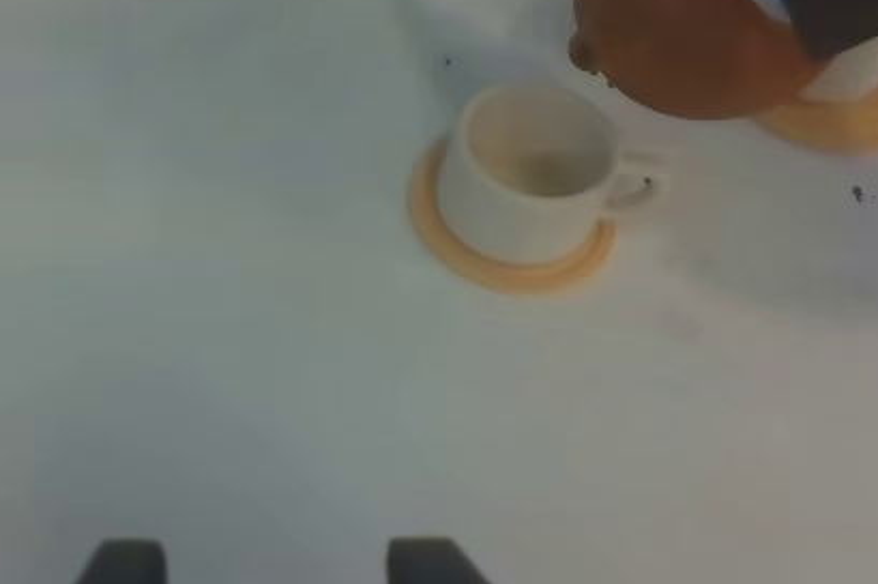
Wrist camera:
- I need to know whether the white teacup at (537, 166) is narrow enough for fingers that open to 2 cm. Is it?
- nope
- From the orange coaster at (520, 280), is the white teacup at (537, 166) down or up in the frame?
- up
